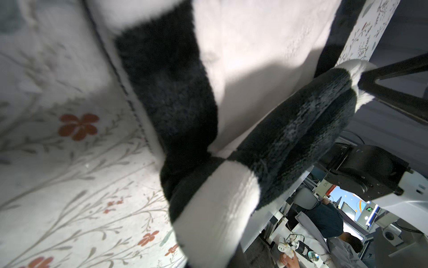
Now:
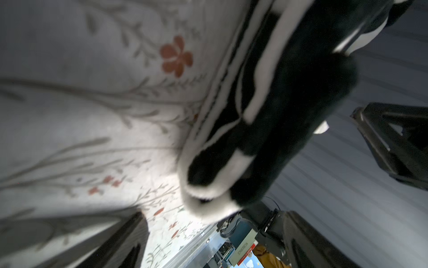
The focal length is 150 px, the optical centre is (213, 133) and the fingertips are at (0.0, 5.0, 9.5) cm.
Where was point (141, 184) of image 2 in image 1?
[142, 193]
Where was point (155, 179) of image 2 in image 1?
[152, 185]
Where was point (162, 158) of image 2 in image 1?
[144, 175]
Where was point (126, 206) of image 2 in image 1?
[143, 206]
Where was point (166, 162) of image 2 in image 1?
[150, 174]
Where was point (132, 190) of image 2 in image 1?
[137, 198]
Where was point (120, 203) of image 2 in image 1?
[136, 207]
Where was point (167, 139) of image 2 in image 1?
[134, 165]
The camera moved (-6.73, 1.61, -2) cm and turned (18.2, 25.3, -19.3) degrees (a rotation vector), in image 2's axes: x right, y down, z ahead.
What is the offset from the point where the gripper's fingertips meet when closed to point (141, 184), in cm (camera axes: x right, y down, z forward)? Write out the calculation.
Match in image 1: (142, 193)
Lens distortion: small
With the camera's turn undone = (142, 193) rotated by (-18.2, -25.3, 19.3) degrees = (-56, 245)
Shift in x = -56 - 141 = -197 px
Pixels from centre = -56 - 213 = -269 px
Depth = (focal length × move right - pixels from centre × move ahead) / shift = (150 × (-6.73) - (-269) × (-2)) / (-197) = (-1009.5 - 538) / (-197) = -1547.5 / (-197) = 7.9 cm
Right of the camera ≈ -3.8 cm
Down from the camera ≈ 2.5 cm
Offset = (right, down, depth) - fingertips = (-3.8, 2.5, 7.9) - (0.0, 5.0, 9.5) = (-3.8, -2.5, -1.6) cm
Would closing now pinch that exact spot? no
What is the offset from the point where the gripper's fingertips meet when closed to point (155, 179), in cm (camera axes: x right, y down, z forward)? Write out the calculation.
Match in image 1: (152, 185)
Lens distortion: small
With the camera's turn undone = (152, 185) rotated by (-18.2, -25.3, 19.3) degrees = (-17, 231)
Shift in x = -17 - 155 = -172 px
Pixels from centre = -17 - 213 = -230 px
Depth = (focal length × move right - pixels from centre × move ahead) / shift = (150 × (-6.73) - (-230) × (-2)) / (-172) = (-1009.5 - 460) / (-172) = -1469.5 / (-172) = 8.5 cm
Right of the camera ≈ -3.3 cm
Down from the camera ≈ 2.4 cm
Offset = (right, down, depth) - fingertips = (-3.3, 2.4, 8.5) - (0.0, 5.0, 9.5) = (-3.3, -2.6, -1.0) cm
Would closing now pinch that exact spot? no
